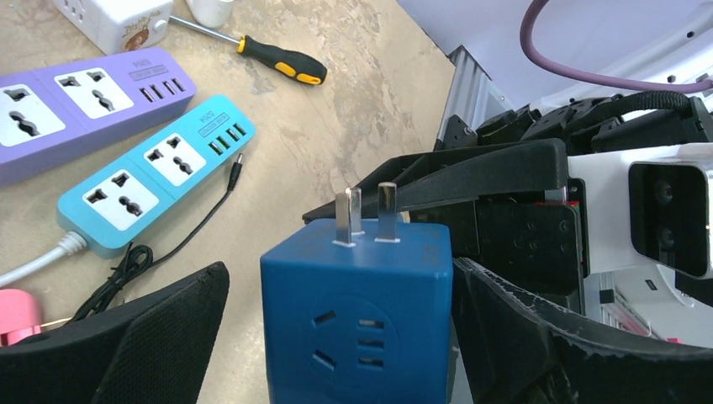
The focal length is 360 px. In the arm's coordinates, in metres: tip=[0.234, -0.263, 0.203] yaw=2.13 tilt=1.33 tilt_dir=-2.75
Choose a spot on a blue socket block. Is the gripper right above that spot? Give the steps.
Blue socket block: pixel (357, 298)
Going straight down, the gripper lands at: (342, 264)
Offset right in the image ≈ -0.018 m, ignoring height (the point only appears right of the landing spot because of the viewpoint)
Offset up in the image ≈ -0.022 m
Image right, in the arm's axes = (cos(yaw), sin(yaw)) = (cos(2.13), sin(2.13)) = (-0.531, 0.848)
Image up, in the arm's axes = (-sin(yaw), cos(yaw)) = (-0.848, -0.531)
Move = offset right × image right + offset up × image up = -0.018 × (-0.531, 0.848) + (-0.022) × (-0.848, -0.531) = (0.028, -0.004) m
Target = tip + move = (0.234, -0.263) + (0.028, -0.004) = (0.262, -0.267) m
Length of the move = √(0.028² + (-0.004)²) = 0.028 m
Lined up (within 0.02 m)? 0.028 ≥ 0.02, so no
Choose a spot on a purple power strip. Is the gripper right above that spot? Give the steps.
Purple power strip: pixel (77, 105)
Going straight down, the gripper lands at: (342, 264)
Offset right in the image ≈ -0.123 m
Offset up in the image ≈ 0.117 m
Image right, in the arm's axes = (cos(yaw), sin(yaw)) = (cos(2.13), sin(2.13)) = (-0.531, 0.848)
Image up, in the arm's axes = (-sin(yaw), cos(yaw)) = (-0.848, -0.531)
Move = offset right × image right + offset up × image up = -0.123 × (-0.531, 0.848) + 0.117 × (-0.848, -0.531) = (-0.034, -0.166) m
Target = tip + move = (0.234, -0.263) + (-0.034, -0.166) = (0.200, -0.429) m
Length of the move = √((-0.034)² + (-0.166)²) = 0.169 m
Lined up (within 0.02 m)? 0.169 ≥ 0.02, so no
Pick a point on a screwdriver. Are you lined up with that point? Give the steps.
Screwdriver: pixel (290, 62)
Going straight down, the gripper lands at: (342, 264)
Offset right in the image ≈ 0.028 m, ignoring height (the point only appears left of the landing spot because of the viewpoint)
Offset up in the image ≈ 0.268 m
Image right, in the arm's axes = (cos(yaw), sin(yaw)) = (cos(2.13), sin(2.13)) = (-0.531, 0.848)
Image up, in the arm's axes = (-sin(yaw), cos(yaw)) = (-0.848, -0.531)
Move = offset right × image right + offset up × image up = 0.028 × (-0.531, 0.848) + 0.268 × (-0.848, -0.531) = (-0.242, -0.119) m
Target = tip + move = (0.234, -0.263) + (-0.242, -0.119) = (-0.008, -0.382) m
Length of the move = √((-0.242)² + (-0.119)²) = 0.270 m
Lined up (within 0.02 m)? 0.270 ≥ 0.02, so no
